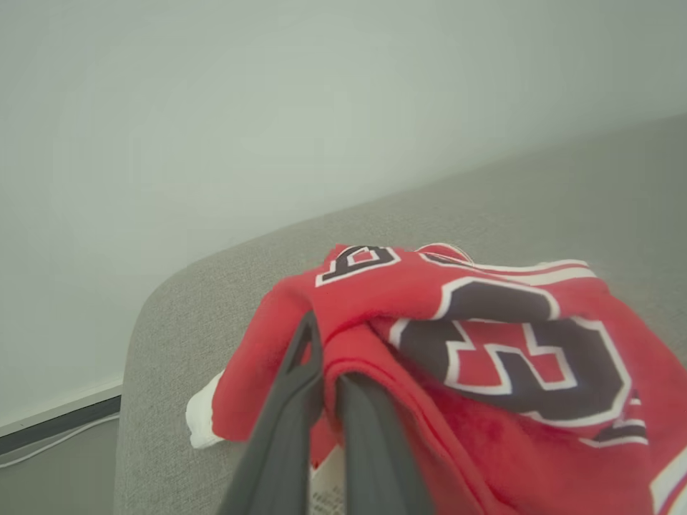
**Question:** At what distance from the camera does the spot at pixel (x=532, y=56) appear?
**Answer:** Looks like 54.6 centimeters.

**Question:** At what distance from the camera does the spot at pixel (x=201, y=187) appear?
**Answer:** Looks like 48.8 centimeters.

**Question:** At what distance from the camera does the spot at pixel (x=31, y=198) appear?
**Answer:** Looks like 41.4 centimeters.

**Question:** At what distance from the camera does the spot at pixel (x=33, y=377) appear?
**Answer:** Looks like 54.6 centimeters.

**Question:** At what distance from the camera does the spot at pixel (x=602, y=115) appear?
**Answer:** Looks like 67.2 centimeters.

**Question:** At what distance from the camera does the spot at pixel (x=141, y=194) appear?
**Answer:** Looks like 46.3 centimeters.

